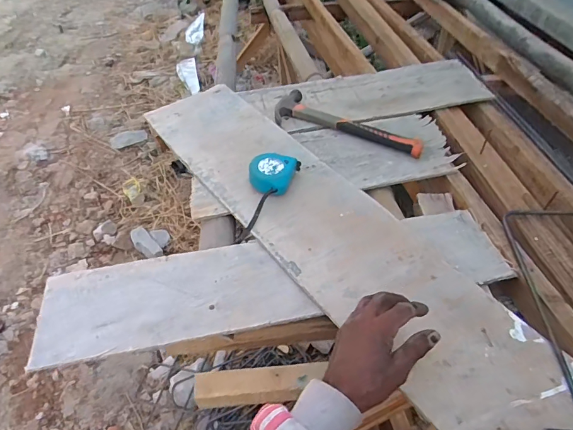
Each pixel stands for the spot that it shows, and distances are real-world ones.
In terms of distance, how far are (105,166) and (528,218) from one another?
2301mm

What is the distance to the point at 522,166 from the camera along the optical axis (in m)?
0.817

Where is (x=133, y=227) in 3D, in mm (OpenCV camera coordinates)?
(-777, 66, 2027)

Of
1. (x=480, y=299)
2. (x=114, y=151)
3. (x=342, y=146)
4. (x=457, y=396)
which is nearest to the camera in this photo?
(x=457, y=396)

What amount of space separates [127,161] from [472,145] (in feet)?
6.948

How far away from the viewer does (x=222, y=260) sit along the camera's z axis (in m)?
0.615

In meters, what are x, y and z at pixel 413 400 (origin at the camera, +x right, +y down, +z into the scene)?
(0.148, 0.216, 0.465)

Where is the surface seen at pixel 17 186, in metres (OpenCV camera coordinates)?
(-1.537, -0.161, 2.287)

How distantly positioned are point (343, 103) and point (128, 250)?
144.3 centimetres

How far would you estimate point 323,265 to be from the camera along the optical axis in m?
0.599

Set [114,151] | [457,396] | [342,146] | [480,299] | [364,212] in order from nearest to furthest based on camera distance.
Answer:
[457,396] → [480,299] → [364,212] → [342,146] → [114,151]

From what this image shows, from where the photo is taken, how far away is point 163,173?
225.9cm

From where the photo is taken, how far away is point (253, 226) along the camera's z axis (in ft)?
2.134

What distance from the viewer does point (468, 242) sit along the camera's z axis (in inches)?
25.33

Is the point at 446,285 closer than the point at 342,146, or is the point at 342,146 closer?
the point at 446,285

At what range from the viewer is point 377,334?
1.364 ft

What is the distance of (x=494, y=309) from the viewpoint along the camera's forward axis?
55.2 centimetres

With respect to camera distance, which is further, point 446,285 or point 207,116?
point 207,116

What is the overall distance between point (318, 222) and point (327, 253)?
0.224ft

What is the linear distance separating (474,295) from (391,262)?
122 millimetres

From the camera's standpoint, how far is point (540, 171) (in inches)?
30.46

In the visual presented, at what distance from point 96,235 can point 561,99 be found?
1976mm
